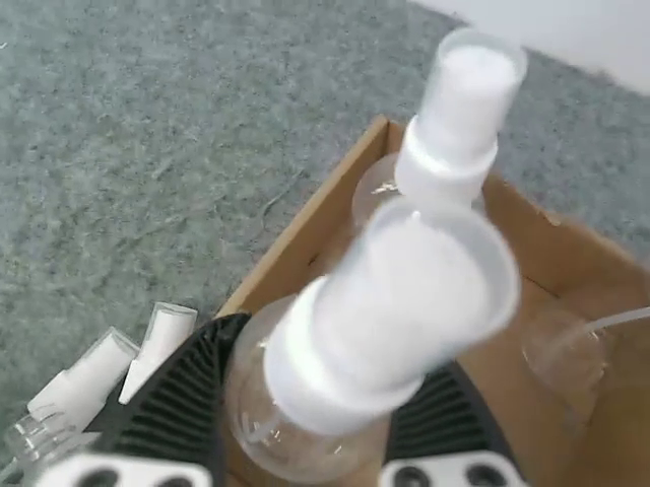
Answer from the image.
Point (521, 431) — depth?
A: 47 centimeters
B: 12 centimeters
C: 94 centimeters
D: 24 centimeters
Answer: D
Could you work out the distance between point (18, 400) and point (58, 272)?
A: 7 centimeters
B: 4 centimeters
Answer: A
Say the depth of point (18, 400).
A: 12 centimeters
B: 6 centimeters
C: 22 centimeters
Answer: C
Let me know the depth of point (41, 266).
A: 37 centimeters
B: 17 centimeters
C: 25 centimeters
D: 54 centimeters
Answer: C
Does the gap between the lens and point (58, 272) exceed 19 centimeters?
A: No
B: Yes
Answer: B
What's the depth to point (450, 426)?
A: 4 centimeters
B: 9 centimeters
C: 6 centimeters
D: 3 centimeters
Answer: B
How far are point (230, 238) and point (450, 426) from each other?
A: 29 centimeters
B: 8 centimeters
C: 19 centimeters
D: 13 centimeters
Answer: C
